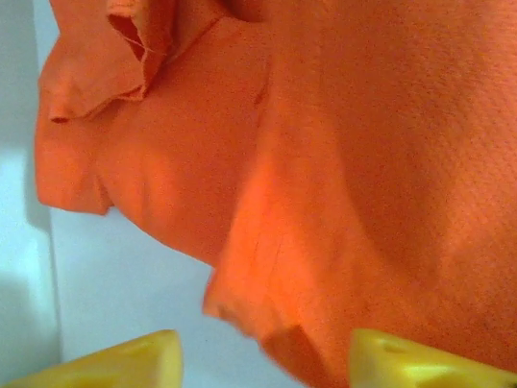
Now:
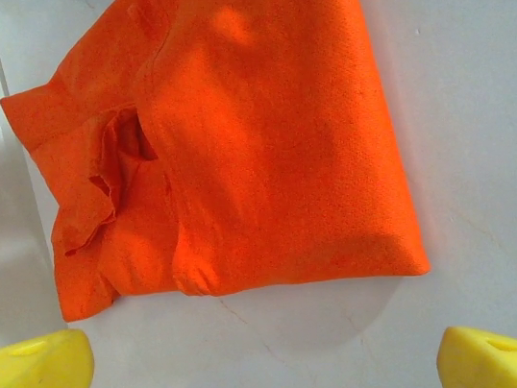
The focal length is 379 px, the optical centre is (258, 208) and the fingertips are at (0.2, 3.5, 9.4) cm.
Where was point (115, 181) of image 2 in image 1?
[159, 41]
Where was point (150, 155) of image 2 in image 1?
[246, 11]
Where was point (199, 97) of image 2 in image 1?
out of view
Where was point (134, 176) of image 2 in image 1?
[197, 39]
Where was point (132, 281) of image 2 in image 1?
[142, 209]
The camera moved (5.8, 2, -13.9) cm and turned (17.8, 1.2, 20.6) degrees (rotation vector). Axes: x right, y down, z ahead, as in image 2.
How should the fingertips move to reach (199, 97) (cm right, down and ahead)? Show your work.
In image 1: out of view, so can't triangulate
Depth ≈ 23.1 cm
Right of the camera = (x - centre x) · depth / focal length = (199 - 258) · 23.1 / 379 = -3.6 cm
Down from the camera = (y - centre y) · depth / focal length = (97 - 208) · 23.1 / 379 = -6.8 cm
From the fingertips = (right, down, depth) - fingertips = (-3.6, -6.8, 23.1) - (0.2, 3.5, 9.4) = (-3.8, -10.3, 13.7) cm
Is that point where the fingertips would close? no
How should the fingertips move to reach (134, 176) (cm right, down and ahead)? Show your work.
In image 1: (197, 39)
Lens distortion: small
With the camera's turn undone = (197, 39) rotated by (-17.8, -1.2, -20.6) degrees = (162, 194)
Parallax in x = 162 - 134 = 28 px
Pixels from centre = 162 - 258 = -96 px
Depth = (focal length · move right - pixels from centre · move ahead) / parallax = (379 · 5.8 - (-96) · (-13.9)) / 28 = (2198.2 - 1334.4) / 28 = 863.8 / 28 = 30.8 cm
Right of the camera = (x - centre x) · depth / focal length = (134 - 258) · 30.8 / 379 = -10.1 cm
Down from the camera = (y - centre y) · depth / focal length = (176 - 208) · 30.8 / 379 = -2.6 cm
From the fingertips = (right, down, depth) - fingertips = (-10.1, -2.6, 30.8) - (0.2, 3.5, 9.4) = (-10.3, -6.1, 21.4) cm
Is that point where the fingertips would close? no
